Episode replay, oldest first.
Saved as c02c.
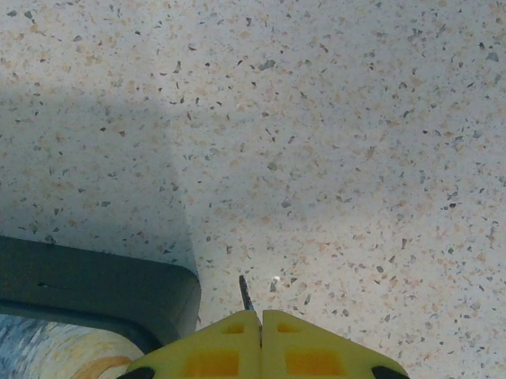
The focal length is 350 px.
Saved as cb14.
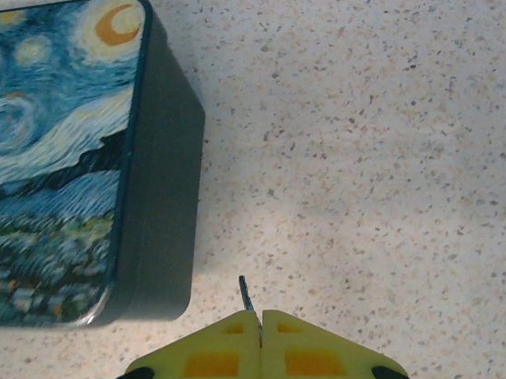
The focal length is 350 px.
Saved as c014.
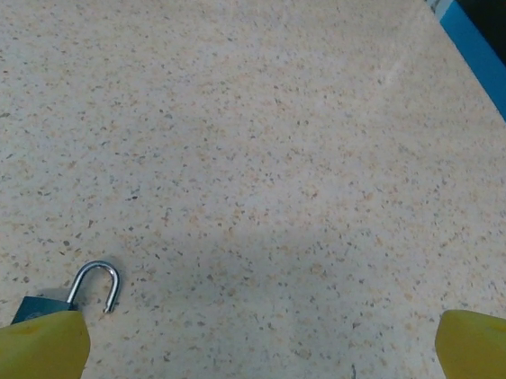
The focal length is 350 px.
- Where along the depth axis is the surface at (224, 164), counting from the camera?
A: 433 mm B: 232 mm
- B
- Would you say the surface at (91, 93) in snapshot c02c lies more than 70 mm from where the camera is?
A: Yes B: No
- A
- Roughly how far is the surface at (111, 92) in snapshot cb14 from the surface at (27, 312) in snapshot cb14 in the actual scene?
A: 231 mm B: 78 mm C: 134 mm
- B
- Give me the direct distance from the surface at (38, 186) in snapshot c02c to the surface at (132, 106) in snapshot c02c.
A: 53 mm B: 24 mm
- A
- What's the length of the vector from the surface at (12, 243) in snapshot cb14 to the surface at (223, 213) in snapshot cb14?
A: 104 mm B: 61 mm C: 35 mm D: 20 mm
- A
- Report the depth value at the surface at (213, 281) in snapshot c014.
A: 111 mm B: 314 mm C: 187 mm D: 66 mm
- C
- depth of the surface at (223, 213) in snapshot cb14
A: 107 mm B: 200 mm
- B
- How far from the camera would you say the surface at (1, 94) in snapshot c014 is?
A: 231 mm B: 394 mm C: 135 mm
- A
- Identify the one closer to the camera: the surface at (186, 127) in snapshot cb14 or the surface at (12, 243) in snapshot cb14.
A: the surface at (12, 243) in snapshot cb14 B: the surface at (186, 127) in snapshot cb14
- A
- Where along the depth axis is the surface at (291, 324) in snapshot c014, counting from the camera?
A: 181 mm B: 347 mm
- A
